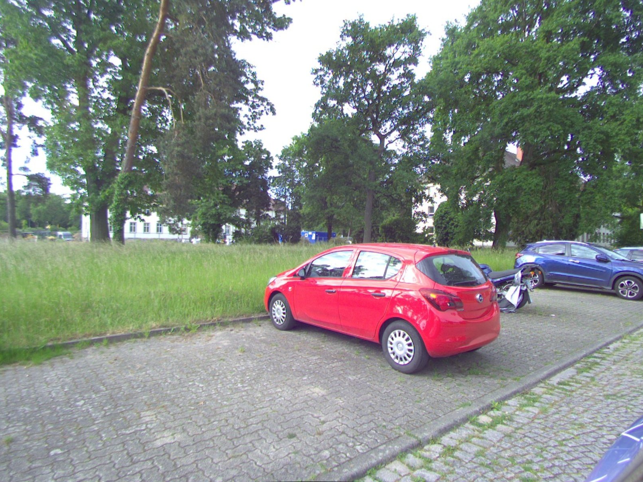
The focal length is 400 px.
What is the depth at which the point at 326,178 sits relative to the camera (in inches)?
1132

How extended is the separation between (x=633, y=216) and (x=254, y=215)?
52983 millimetres

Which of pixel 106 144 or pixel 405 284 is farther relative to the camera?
pixel 106 144

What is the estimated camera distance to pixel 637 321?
25.6 feet

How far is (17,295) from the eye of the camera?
5.68 m

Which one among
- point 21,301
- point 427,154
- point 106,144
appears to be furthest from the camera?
point 427,154

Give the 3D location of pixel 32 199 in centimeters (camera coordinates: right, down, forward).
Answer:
(-2535, -348, 3444)

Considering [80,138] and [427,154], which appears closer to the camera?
[80,138]

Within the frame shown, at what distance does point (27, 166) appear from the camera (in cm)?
3679

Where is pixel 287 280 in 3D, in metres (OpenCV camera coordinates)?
(-0.57, 0.62, 6.57)

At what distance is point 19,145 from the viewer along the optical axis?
125 feet

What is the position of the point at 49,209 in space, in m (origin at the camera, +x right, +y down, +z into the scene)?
(-24.90, -2.75, 36.02)

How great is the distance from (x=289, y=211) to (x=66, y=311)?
4577 cm

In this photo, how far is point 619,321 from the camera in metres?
8.02

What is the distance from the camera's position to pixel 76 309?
235 inches

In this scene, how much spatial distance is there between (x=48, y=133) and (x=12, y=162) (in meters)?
17.5

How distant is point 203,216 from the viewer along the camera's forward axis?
167ft

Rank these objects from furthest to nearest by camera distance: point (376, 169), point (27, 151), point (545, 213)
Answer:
point (545, 213)
point (27, 151)
point (376, 169)

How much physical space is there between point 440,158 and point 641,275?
18640mm

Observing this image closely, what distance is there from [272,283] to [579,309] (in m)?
7.14

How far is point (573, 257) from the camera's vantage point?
12.5m

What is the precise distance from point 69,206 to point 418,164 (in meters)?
24.3

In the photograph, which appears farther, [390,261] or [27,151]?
[27,151]
